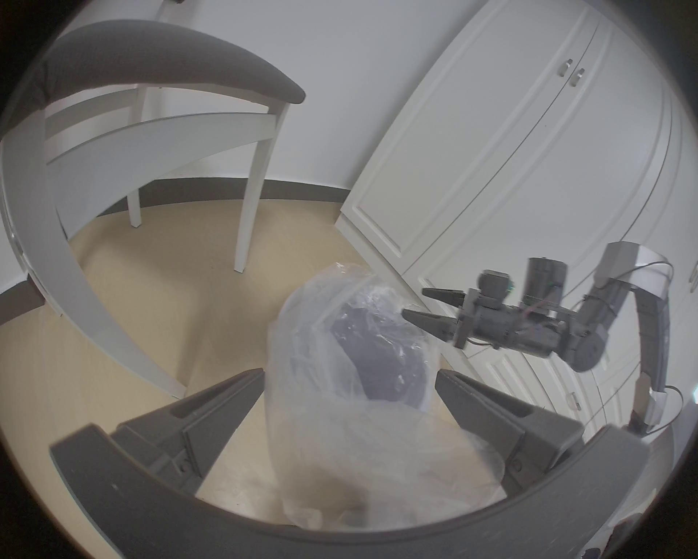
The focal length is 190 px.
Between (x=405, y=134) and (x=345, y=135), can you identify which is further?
(x=345, y=135)

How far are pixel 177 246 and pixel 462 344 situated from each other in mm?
666

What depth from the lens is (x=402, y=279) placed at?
70.7 centimetres

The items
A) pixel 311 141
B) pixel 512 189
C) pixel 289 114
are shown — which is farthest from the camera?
pixel 311 141

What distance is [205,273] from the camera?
410 mm

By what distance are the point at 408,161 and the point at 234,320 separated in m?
0.714

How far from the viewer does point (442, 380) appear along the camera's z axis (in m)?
0.083

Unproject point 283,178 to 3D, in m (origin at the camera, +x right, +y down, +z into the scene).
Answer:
(-0.280, -0.434, 0.726)

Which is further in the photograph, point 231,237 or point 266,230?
point 266,230

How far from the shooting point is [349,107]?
0.606 meters

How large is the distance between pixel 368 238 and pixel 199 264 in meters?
0.600

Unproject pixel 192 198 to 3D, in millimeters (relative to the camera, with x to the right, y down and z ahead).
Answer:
(-549, -285, 511)

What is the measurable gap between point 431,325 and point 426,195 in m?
0.500

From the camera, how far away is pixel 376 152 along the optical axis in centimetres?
63.9

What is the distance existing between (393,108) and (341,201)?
22.97 inches

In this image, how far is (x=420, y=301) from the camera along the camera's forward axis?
67.3cm

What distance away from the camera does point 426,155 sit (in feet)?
1.736

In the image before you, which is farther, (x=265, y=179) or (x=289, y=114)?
(x=265, y=179)

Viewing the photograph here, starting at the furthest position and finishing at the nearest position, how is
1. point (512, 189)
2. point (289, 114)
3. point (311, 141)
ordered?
point (311, 141) → point (289, 114) → point (512, 189)

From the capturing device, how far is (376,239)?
2.418 ft

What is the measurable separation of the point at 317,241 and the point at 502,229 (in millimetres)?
639

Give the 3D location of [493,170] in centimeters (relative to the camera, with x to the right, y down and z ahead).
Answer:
(41.9, -31.6, 41.6)

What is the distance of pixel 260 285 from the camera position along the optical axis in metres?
0.479
